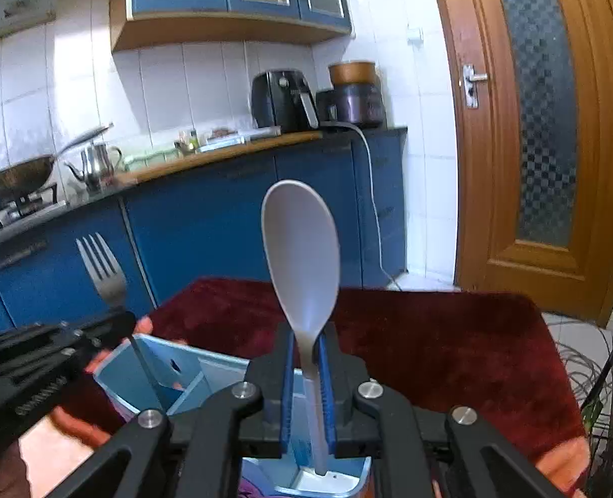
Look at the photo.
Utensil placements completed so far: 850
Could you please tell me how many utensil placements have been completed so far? So far, 850 utensil placements have been completed.
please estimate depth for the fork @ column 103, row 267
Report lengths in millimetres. 180
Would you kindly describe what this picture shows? A gripper holds a pale spoon upright over a light blue divided container, with a fork nearby and a kitchen counter and wooden door in the background.
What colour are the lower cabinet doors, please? Blue
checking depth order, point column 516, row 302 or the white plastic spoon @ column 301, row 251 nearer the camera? white plastic spoon @ column 301, row 251
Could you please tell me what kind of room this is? A kitchen
